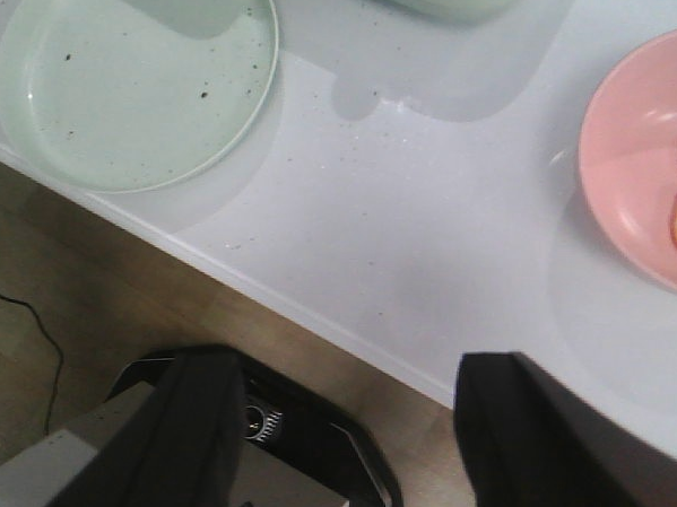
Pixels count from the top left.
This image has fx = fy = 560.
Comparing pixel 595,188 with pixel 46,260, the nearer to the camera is pixel 595,188.
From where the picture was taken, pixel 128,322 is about 45.3 in away.
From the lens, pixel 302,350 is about 42.7 in away.
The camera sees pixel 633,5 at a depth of 13.2 in.
